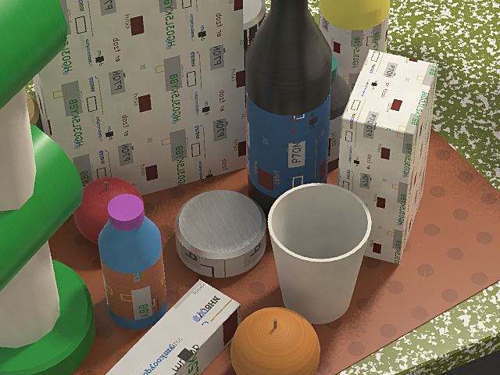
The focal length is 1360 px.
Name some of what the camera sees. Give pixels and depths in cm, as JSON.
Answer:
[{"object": "box", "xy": [387, 146], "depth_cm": 115.9}, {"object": "bottle", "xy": [132, 265], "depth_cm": 115.5}]

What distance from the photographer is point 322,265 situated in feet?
3.744

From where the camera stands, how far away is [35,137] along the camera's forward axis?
1.076 meters

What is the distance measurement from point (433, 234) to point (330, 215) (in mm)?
131

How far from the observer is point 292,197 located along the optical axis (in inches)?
46.99

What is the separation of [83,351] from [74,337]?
2.1cm

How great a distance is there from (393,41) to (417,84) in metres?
0.307

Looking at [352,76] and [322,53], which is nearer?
[322,53]

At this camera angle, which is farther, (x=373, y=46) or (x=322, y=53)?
(x=373, y=46)

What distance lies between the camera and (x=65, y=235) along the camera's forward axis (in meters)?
1.297

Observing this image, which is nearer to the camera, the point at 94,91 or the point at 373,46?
the point at 94,91

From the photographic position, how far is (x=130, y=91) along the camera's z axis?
122.4 centimetres

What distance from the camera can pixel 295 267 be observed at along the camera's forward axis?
115.5cm

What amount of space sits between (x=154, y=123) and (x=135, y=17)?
0.131 m

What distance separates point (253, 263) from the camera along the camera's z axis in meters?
1.260

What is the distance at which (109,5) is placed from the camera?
1.145 metres

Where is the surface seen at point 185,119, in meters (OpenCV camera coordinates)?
(-0.060, -0.064, 1.274)

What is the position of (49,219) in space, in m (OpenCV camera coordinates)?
(-0.158, 0.026, 1.077)
